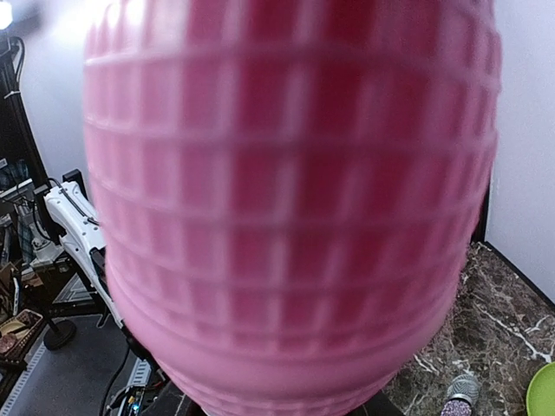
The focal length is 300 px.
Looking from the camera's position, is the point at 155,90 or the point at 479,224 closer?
the point at 155,90

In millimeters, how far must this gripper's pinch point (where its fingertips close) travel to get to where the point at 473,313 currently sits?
530

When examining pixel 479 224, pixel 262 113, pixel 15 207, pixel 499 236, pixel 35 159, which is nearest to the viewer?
pixel 262 113

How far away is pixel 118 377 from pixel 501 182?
2.426 ft

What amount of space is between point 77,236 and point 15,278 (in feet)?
1.341

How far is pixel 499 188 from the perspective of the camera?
53.9 cm

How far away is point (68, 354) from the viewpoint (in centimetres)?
56.3

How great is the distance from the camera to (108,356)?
1.789 ft

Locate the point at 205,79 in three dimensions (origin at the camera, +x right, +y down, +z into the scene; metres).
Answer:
(-0.008, -0.017, 0.035)

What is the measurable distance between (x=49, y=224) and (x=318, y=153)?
535mm

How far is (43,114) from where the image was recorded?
1.661 feet

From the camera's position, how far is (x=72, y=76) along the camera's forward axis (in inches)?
18.94

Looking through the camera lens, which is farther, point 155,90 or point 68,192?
point 68,192

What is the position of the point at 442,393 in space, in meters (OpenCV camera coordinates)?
(0.046, 0.049, 0.059)

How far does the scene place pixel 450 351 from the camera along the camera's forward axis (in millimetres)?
390

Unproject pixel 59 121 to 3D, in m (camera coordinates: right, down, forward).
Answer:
(-0.457, -0.189, 0.516)

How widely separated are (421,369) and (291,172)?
0.076m

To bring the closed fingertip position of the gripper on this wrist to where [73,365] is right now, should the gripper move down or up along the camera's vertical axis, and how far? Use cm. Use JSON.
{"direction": "down", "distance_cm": 31.7}

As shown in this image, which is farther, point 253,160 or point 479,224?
point 479,224

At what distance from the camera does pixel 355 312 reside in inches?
1.87

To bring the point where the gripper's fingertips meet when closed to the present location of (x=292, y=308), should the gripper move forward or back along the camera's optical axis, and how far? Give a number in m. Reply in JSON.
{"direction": "back", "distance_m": 0.048}

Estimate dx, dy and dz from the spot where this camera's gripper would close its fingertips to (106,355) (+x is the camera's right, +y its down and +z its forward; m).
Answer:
(-0.371, 0.282, 0.454)

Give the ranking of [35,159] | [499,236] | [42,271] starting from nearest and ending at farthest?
[35,159], [499,236], [42,271]

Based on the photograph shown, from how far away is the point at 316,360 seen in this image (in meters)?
0.050

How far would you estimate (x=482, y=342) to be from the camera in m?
0.376

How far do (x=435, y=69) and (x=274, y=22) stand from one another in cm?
2.3
